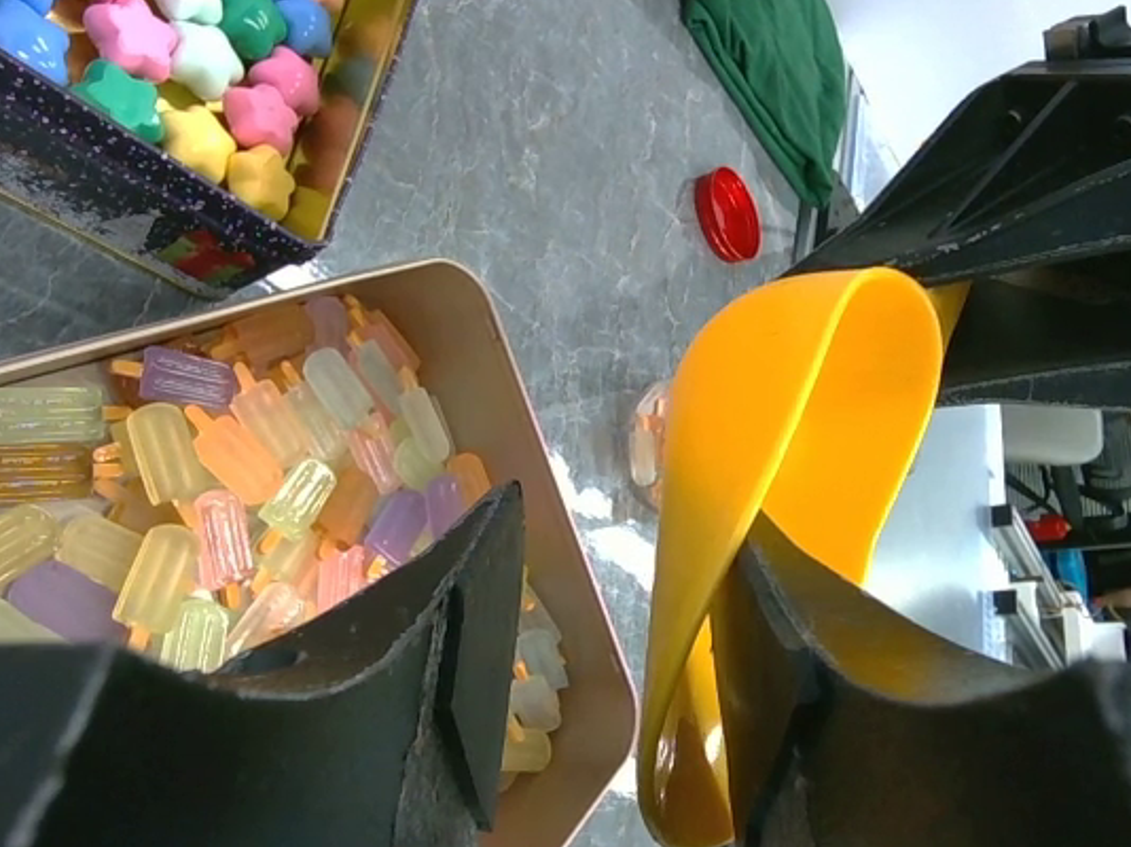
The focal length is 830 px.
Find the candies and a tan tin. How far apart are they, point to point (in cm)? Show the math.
Candies: at (208, 502), depth: about 23.3 cm
Tan tin: at (547, 524), depth: about 28.8 cm
Gap across the image: about 9.2 cm
Depth gap = 28.8 - 23.3 = 5.5 cm
Total distance = sqrt(gap across the image^2 + depth gap^2) = sqrt(9.2^2 + 5.5^2) = 10.7 cm
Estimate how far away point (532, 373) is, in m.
0.37
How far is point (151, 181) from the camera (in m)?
0.20
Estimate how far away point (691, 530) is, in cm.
12.0
